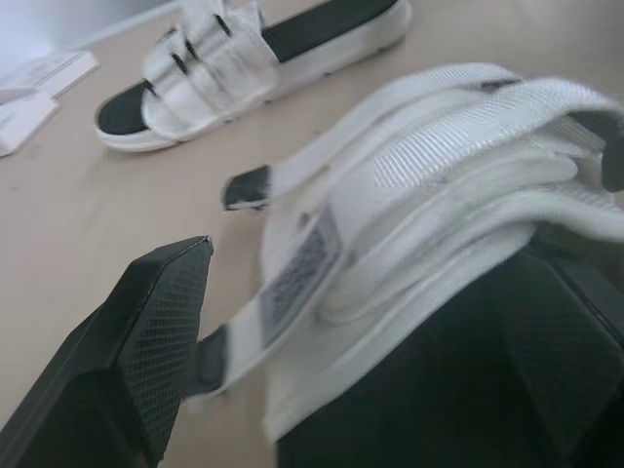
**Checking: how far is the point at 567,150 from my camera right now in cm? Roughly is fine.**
8 cm

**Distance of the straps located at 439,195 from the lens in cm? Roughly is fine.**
8 cm

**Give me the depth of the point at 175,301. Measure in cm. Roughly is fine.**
8 cm

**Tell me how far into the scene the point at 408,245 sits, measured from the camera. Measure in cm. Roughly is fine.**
8 cm

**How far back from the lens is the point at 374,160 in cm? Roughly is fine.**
9 cm

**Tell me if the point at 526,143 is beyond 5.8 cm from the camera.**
yes

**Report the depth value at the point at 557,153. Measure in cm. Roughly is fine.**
8 cm

